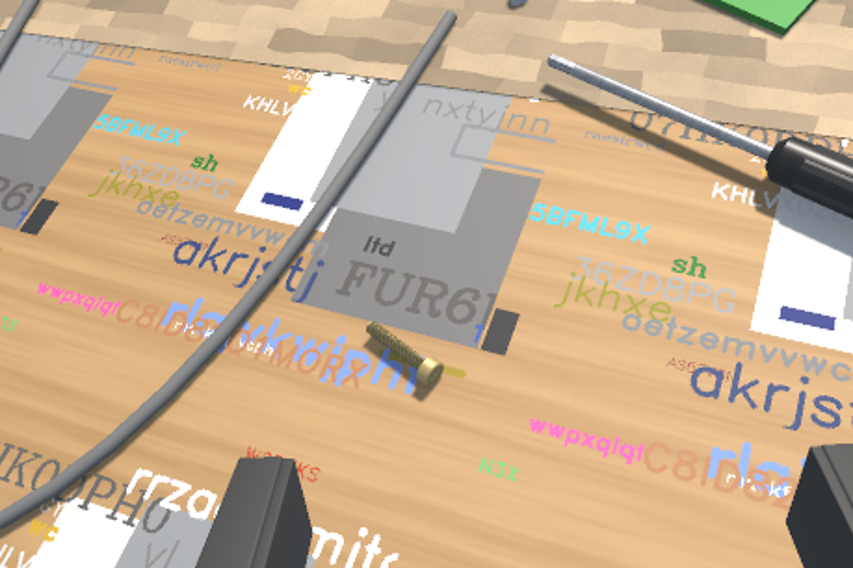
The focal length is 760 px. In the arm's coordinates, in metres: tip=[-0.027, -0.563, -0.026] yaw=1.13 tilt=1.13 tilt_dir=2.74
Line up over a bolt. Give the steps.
Bolt: at (404, 351)
Spot straight below the gripper: (556, 546)
Gap right in the image ~ -0.039 m
Gap up in the image ~ 0.055 m
Image right, in the arm's axes = (cos(yaw), sin(yaw)) = (cos(1.13), sin(1.13)) = (0.427, 0.904)
Image up, in the arm's axes = (-sin(yaw), cos(yaw)) = (-0.904, 0.427)
Move = gap right * image right + gap up * image up = -0.039 * (0.427, 0.904) + 0.055 * (-0.904, 0.427) = (-0.066, -0.012) m
Goal = tip + move = (-0.027, -0.563) + (-0.066, -0.012) = (-0.093, -0.575) m
Distance to move = sqrt((-0.066)**2 + (-0.012)**2) = 0.067 m
Lined up before the move (within 0.02 m)? 0.067 >= 0.02, so no
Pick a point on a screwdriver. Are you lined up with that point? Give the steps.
Screwdriver: at (837, 182)
Spot straight below the gripper: (556, 546)
Gap right in the image ~ 0.083 m
Gap up in the image ~ 0.093 m
Image right, in the arm's axes = (cos(yaw), sin(yaw)) = (cos(1.13), sin(1.13)) = (0.427, 0.904)
Image up, in the arm's axes = (-sin(yaw), cos(yaw)) = (-0.904, 0.427)
Move = gap right * image right + gap up * image up = 0.083 * (0.427, 0.904) + 0.093 * (-0.904, 0.427) = (-0.049, 0.115) m
Goal = tip + move = (-0.027, -0.563) + (-0.049, 0.115) = (-0.076, -0.448) m
Distance to move = sqrt((-0.049)**2 + 0.115**2) = 0.125 m
Lined up (within 0.02 m)? 0.125 >= 0.02, so no
